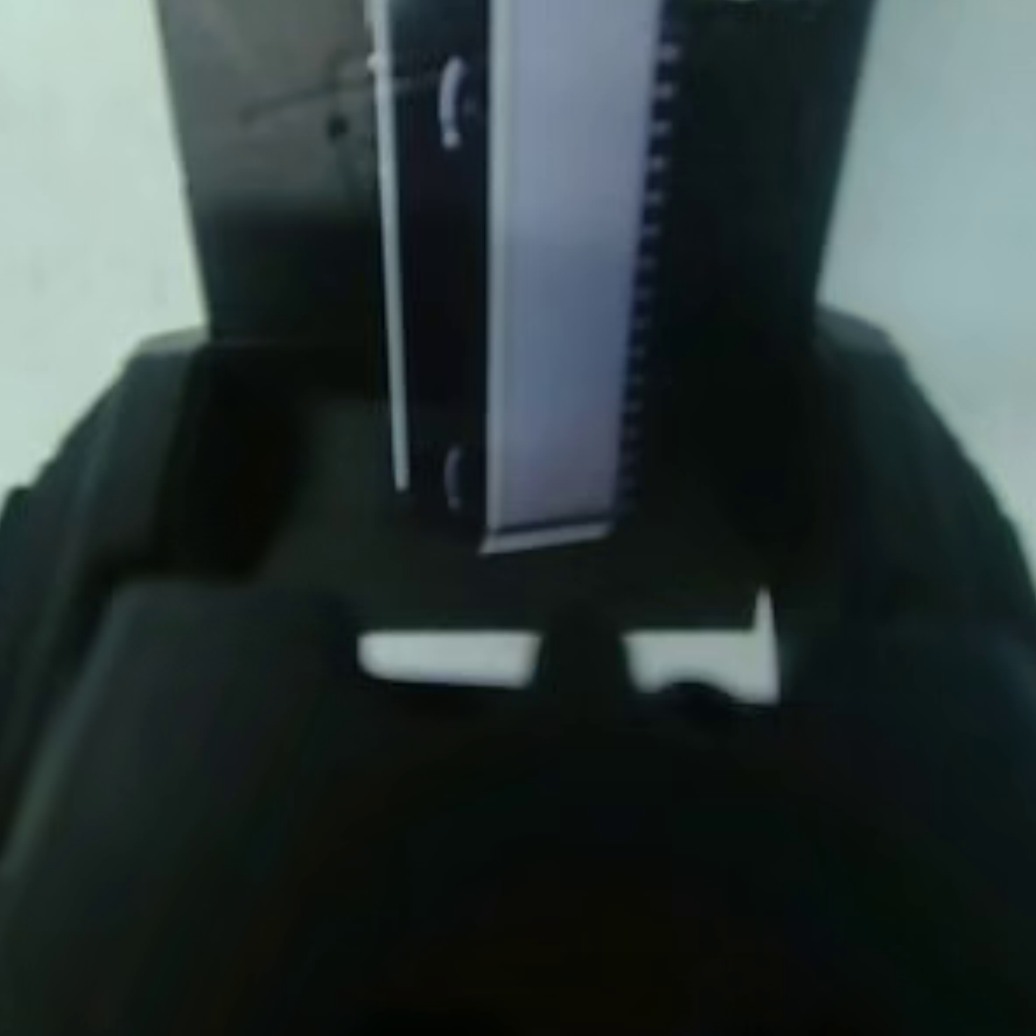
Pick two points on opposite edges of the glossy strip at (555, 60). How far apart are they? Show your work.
Real span ≈ 1.3 cm
Opposite edges: (487, 60), (659, 61)
Apparent span = sqrt((659 - 487)^2 + (61 - 60)^2) = 172 px
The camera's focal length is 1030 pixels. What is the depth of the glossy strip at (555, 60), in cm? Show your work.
Distance from the camera = focal length * real span / apparent span = 1030 * 1.3 / 172 = 7.8 cm
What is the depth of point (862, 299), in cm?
14.5
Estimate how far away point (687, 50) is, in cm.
7.9
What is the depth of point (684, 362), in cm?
9.3
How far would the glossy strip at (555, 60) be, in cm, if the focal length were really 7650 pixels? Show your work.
Distance from the camera = focal length * real span / apparent span = 7650 * 1.3 / 172 = 57.8 cm
